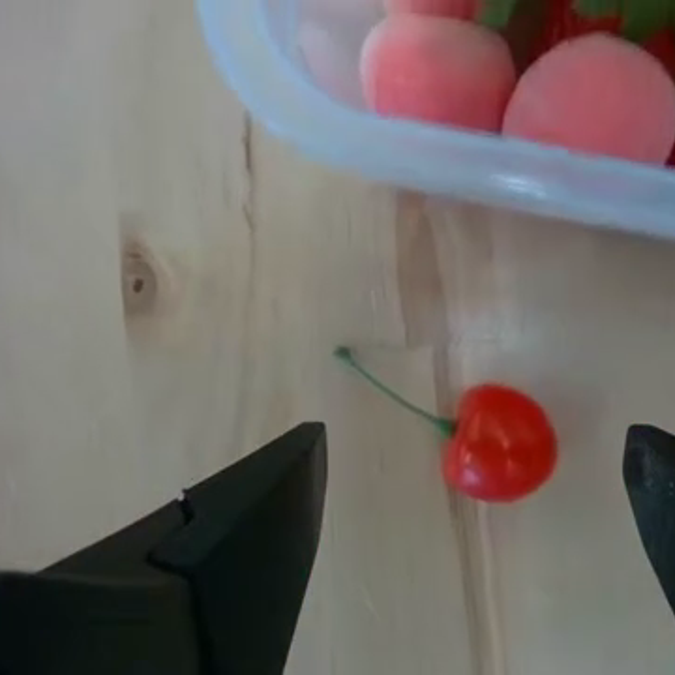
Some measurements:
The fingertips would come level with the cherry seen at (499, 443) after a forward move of 1.6 cm.
